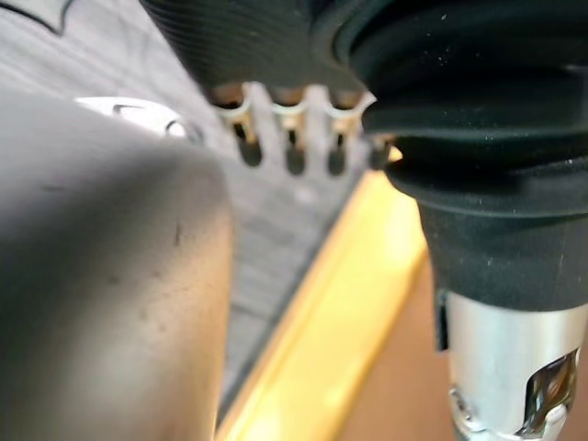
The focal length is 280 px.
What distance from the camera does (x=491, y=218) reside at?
0.068 m

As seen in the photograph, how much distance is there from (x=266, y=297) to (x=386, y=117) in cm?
60.7

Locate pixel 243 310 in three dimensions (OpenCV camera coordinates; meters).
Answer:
(-0.131, 0.184, 0.620)

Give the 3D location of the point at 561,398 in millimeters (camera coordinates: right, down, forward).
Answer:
(76, 50, 79)

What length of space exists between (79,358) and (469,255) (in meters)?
0.092

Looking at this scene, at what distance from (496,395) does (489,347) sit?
0.72 inches

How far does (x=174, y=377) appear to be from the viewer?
0.212 feet

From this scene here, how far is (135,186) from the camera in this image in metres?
0.100

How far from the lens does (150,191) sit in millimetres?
106

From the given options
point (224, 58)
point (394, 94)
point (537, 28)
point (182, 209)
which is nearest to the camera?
point (537, 28)

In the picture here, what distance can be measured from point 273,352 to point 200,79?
478mm

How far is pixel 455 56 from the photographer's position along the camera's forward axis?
2.01 inches

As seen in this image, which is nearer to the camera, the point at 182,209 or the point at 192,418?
the point at 192,418

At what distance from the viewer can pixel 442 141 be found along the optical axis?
63 mm

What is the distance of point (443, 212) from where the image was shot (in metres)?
0.075

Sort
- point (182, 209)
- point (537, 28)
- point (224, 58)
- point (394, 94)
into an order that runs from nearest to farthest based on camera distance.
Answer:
1. point (537, 28)
2. point (394, 94)
3. point (224, 58)
4. point (182, 209)

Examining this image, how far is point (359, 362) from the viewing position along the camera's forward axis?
49.2 cm

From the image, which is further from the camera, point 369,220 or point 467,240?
point 369,220

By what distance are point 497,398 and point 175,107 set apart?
59.8 cm

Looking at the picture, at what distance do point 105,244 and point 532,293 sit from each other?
0.110 metres

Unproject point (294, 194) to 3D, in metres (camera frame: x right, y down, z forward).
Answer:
(-0.017, -0.077, 0.619)

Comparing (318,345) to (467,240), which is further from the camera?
(318,345)

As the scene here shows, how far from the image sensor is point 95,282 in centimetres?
6.1
